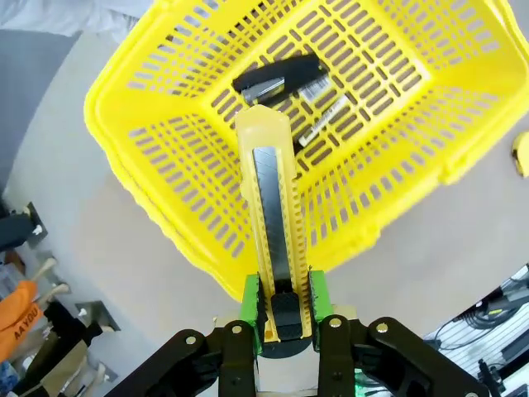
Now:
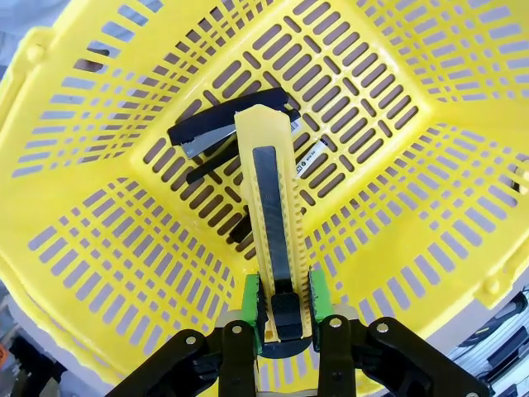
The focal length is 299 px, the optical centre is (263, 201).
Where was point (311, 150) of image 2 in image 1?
[337, 102]
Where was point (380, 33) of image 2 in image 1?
[391, 20]
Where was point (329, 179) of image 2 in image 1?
[351, 126]
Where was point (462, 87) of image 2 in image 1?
[446, 53]
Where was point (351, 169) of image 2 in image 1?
[368, 120]
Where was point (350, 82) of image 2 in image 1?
[367, 53]
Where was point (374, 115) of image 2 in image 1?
[385, 79]
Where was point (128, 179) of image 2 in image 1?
[199, 115]
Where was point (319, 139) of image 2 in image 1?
[343, 94]
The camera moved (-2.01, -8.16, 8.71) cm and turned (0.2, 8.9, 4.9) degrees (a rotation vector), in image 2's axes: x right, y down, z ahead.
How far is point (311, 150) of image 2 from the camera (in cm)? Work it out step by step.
Same point in image 1: (337, 102)
Lens distortion: too large to triangulate
Estimated depth ~ 28.1 cm
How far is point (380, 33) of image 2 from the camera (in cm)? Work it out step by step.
Same point in image 1: (391, 20)
Lens distortion: too large to triangulate
Estimated depth ~ 23.6 cm
